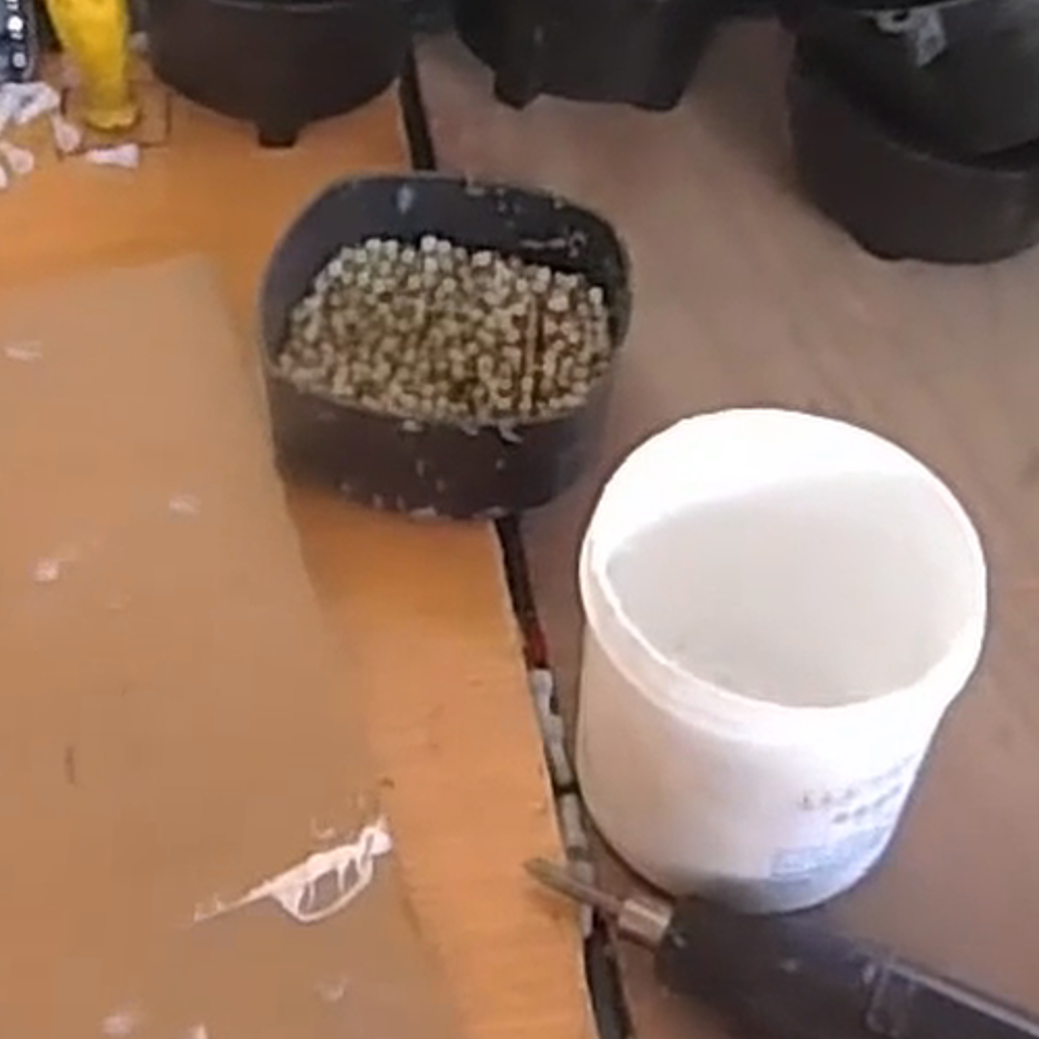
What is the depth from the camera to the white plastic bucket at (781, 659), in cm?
40.9
